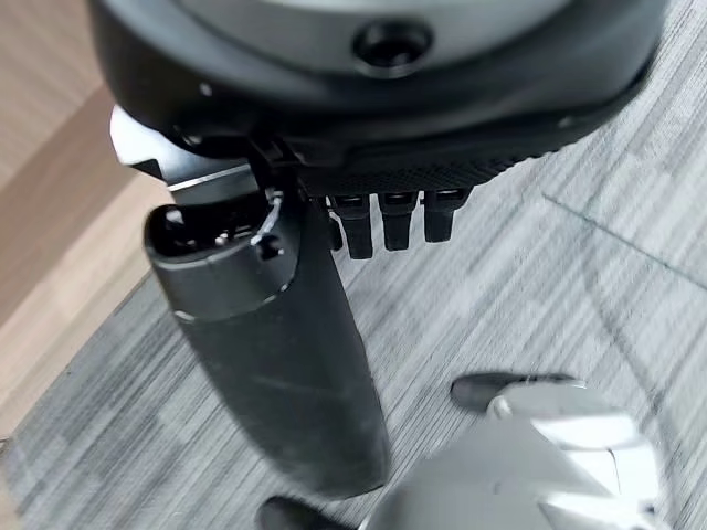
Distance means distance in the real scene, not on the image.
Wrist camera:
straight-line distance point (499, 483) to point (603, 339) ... 50.3cm
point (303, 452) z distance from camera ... 10.2cm
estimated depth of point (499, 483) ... 18.9cm
